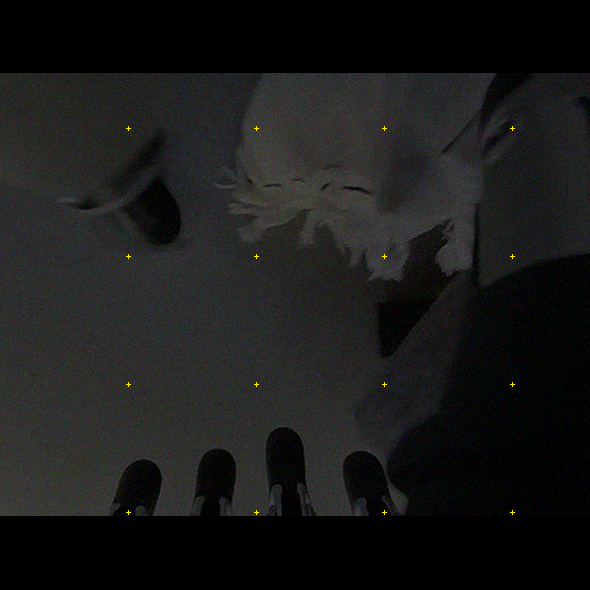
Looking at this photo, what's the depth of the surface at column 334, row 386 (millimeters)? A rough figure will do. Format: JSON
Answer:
{"result_mm": 646}
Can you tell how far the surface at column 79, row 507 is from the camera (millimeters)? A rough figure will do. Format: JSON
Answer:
{"result_mm": 602}
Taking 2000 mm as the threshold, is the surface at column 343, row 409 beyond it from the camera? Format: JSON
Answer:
{"result": false}
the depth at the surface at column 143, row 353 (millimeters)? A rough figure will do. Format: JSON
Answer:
{"result_mm": 584}
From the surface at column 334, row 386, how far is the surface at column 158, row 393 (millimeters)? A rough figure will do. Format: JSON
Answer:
{"result_mm": 231}
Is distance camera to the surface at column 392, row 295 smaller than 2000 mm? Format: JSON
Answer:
{"result": true}
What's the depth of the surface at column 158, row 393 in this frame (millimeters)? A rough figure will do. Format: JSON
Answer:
{"result_mm": 599}
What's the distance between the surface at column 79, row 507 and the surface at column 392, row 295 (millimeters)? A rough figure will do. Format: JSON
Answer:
{"result_mm": 496}
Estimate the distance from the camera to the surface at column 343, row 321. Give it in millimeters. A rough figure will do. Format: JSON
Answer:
{"result_mm": 628}
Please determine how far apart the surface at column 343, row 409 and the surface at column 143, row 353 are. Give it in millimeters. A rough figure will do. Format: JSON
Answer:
{"result_mm": 277}
